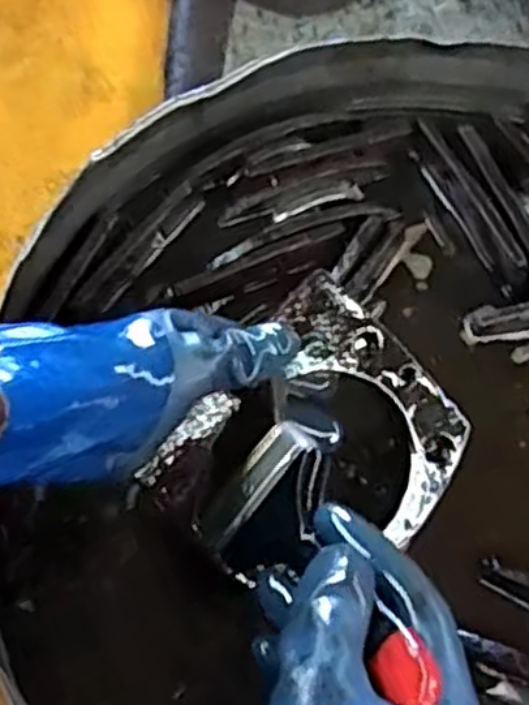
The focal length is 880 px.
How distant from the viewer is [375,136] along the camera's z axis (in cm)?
62.4

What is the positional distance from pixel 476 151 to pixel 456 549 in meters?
0.27

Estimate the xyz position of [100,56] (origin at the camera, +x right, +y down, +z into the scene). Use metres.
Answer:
(-0.215, -0.385, 1.152)

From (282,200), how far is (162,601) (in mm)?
279

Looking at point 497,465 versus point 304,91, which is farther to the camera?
point 304,91

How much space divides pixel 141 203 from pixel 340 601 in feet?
1.18

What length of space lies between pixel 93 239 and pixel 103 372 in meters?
0.20

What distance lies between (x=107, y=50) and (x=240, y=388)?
830mm

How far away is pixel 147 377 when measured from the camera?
0.41 m

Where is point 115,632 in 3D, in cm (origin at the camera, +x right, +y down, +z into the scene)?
(-8.7, 16.4, 50.6)

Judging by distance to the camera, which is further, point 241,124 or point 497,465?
point 241,124

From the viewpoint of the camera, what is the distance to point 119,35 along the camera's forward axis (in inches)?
45.47

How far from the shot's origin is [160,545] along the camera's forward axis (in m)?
0.52

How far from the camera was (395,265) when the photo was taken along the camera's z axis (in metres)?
0.61

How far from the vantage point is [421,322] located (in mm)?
589

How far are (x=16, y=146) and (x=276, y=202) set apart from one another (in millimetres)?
634

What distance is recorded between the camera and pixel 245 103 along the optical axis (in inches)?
24.29

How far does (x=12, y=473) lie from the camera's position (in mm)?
381

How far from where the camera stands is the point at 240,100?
612mm

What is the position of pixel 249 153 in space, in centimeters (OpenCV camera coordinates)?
(-1.1, -13.8, 61.7)
